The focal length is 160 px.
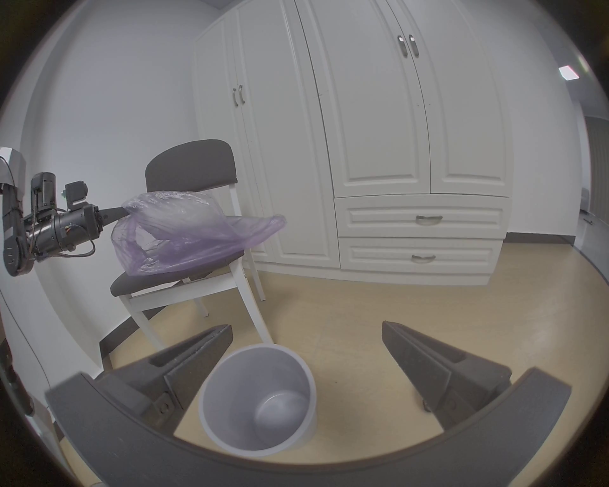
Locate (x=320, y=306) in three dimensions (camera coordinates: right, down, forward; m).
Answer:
(0.074, 0.288, 0.734)

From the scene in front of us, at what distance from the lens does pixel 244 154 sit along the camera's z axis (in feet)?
2.529

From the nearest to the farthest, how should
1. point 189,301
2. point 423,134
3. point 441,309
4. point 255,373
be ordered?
point 255,373 < point 423,134 < point 441,309 < point 189,301

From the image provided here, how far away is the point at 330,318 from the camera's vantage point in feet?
2.154

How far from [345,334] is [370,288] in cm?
29.6

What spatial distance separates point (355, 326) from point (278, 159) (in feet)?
2.621

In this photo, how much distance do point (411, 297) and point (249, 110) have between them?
1188 mm

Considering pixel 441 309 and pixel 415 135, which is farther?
pixel 441 309

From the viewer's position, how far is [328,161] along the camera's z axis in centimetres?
64.0

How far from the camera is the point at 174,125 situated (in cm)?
81.1

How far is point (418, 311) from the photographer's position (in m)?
0.577

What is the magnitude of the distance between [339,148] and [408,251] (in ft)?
1.743

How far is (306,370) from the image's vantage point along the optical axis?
25.9cm

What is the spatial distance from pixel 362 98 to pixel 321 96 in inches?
6.55

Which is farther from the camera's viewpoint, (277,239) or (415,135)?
(277,239)

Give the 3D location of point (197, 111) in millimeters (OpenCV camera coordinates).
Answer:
(-688, -844, 751)

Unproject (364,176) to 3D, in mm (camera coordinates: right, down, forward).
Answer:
(240, -271, 611)

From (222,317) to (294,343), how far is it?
1.350 feet

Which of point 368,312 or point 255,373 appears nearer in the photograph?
point 255,373

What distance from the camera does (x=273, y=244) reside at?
955 mm

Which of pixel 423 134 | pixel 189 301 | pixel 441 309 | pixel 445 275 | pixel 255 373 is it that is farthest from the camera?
pixel 189 301

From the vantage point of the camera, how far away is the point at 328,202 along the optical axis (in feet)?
2.355

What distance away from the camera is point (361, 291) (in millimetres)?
777
